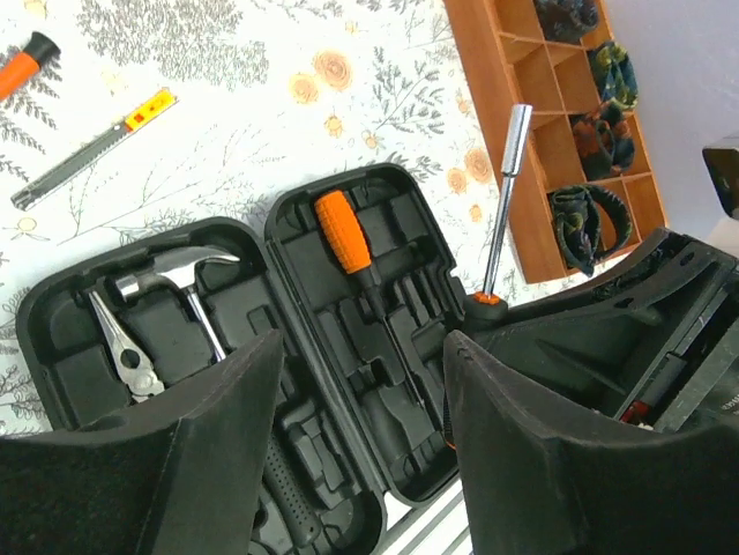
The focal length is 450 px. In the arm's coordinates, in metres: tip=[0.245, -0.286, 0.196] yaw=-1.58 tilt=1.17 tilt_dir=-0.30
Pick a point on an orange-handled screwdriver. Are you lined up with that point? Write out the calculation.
Orange-handled screwdriver: pixel (42, 49)
Going straight down, the gripper lands at: (212, 358)
Error right in the picture ≈ -0.116 m
Error up in the picture ≈ 0.179 m
Picture right, in the arm's axes = (cos(yaw), sin(yaw)) = (cos(-1.58), sin(-1.58)) = (-0.009, -1.000)
Picture up, in the arm's axes = (-sin(yaw), cos(yaw)) = (1.000, -0.009)
Move = error right * picture right + error up * picture up = -0.116 * (-0.009, -1.000) + 0.179 * (1.000, -0.009) = (0.180, 0.114) m
Goal = tip + move = (0.245, -0.286) + (0.180, 0.114) = (0.425, -0.172) m
Length of the move = sqrt(0.180^2 + 0.114^2) = 0.213 m
Lined up (within 0.02 m)? 0.213 >= 0.02, so no
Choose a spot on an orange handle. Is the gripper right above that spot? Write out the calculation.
Orange handle: pixel (337, 219)
Going straight down, the gripper lands at: (212, 358)
Error right in the picture ≈ 0.076 m
Error up in the picture ≈ 0.104 m
Picture right, in the arm's axes = (cos(yaw), sin(yaw)) = (cos(-1.58), sin(-1.58)) = (-0.009, -1.000)
Picture up, in the arm's axes = (-sin(yaw), cos(yaw)) = (1.000, -0.009)
Move = error right * picture right + error up * picture up = 0.076 * (-0.009, -1.000) + 0.104 * (1.000, -0.009) = (0.103, -0.077) m
Goal = tip + move = (0.245, -0.286) + (0.103, -0.077) = (0.348, -0.363) m
Length of the move = sqrt(0.103^2 + (-0.077)^2) = 0.129 m
Lined up (within 0.02 m)? 0.129 >= 0.02, so no
